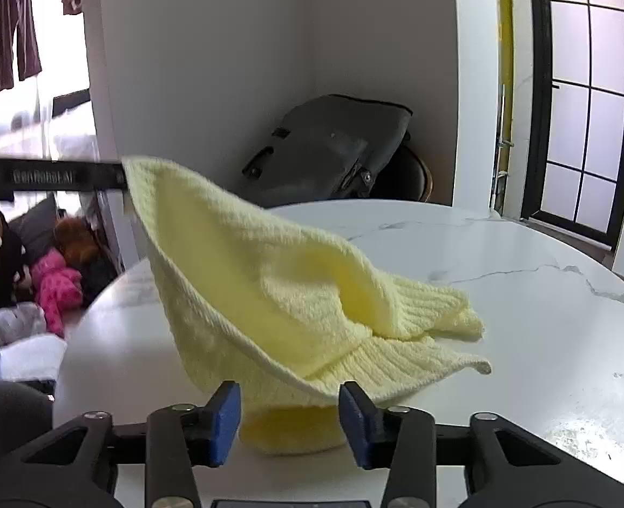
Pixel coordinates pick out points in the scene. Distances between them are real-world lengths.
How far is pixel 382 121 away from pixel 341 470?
0.804 metres

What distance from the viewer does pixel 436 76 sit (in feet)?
2.761

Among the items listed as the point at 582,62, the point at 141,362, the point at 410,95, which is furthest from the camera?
the point at 582,62

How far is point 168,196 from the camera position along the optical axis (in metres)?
0.212

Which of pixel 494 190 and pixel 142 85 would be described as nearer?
pixel 142 85

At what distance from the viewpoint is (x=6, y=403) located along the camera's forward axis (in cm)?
23.8

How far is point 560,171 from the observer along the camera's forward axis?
2121 mm

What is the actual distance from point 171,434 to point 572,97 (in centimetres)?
262.2

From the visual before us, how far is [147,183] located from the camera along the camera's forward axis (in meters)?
0.205

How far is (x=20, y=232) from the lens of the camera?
157.7 cm

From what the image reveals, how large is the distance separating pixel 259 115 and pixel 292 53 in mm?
216

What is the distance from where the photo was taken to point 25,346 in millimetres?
662

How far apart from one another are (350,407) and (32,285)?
76.59 inches

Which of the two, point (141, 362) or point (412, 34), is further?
point (412, 34)

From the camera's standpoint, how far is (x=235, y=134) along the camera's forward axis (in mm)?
1014

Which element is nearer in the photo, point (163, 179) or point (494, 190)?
point (163, 179)

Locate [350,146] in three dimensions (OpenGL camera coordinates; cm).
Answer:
(8.4, 23.7, -86.1)

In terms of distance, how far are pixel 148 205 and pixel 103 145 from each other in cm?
87.5

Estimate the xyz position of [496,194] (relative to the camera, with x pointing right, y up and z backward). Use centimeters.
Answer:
(119.5, 40.7, -238.8)

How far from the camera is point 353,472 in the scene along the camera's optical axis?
185 millimetres

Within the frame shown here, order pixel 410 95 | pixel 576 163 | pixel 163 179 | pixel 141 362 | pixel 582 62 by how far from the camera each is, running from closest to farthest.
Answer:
pixel 163 179
pixel 141 362
pixel 410 95
pixel 582 62
pixel 576 163

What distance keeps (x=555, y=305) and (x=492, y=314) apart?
0.076 metres

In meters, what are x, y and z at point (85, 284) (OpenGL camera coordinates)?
(-1.008, -0.117, -1.583)
